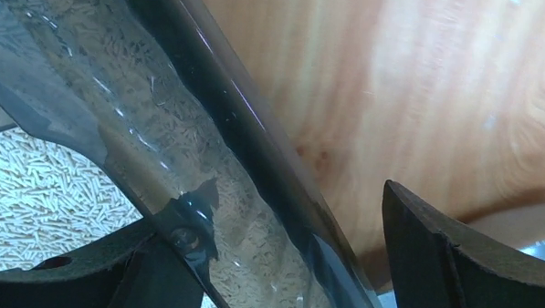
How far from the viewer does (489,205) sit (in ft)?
0.624

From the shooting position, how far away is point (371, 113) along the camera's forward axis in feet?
0.552

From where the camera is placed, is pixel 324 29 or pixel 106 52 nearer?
pixel 106 52

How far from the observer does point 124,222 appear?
19.3 centimetres

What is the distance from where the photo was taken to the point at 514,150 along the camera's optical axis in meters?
0.174

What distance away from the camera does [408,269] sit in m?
0.113

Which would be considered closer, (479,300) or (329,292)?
(479,300)

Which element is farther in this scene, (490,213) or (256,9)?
(490,213)

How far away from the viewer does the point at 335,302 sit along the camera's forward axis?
0.127 metres

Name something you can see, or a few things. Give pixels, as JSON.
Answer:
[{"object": "dark grey litter box", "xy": [219, 103]}, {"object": "clean litter", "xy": [2, 195]}]

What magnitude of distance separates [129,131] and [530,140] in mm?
169

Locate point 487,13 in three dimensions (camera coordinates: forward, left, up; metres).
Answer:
(0.143, -0.082, 0.054)

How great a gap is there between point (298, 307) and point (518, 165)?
0.128 metres

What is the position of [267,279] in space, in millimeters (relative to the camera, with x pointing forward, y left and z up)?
(119, 1, -37)

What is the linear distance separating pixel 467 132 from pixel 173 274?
138mm

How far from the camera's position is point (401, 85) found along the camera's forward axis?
16.1 cm

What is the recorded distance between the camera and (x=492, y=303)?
0.063 meters

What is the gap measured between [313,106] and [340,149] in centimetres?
2.5
